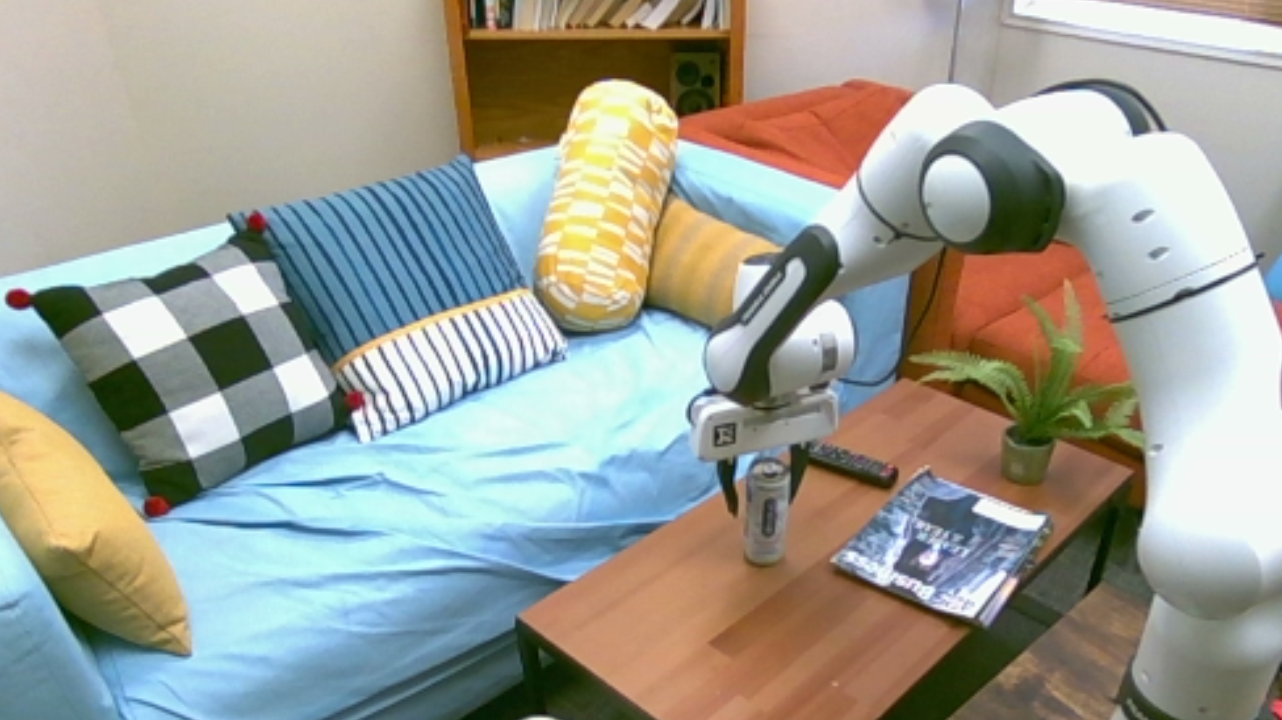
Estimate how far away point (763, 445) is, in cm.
133.0
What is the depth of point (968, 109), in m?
0.878
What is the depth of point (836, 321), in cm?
116.1
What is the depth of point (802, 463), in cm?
138.0
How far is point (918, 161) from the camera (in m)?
0.901
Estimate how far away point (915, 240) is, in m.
0.958
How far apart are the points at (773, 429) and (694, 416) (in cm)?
10.8
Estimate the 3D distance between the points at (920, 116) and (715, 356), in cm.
34.5
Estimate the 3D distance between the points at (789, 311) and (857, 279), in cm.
7.7
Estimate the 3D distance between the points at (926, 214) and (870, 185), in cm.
6.1
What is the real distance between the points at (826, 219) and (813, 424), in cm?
38.9
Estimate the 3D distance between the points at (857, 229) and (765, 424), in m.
0.385
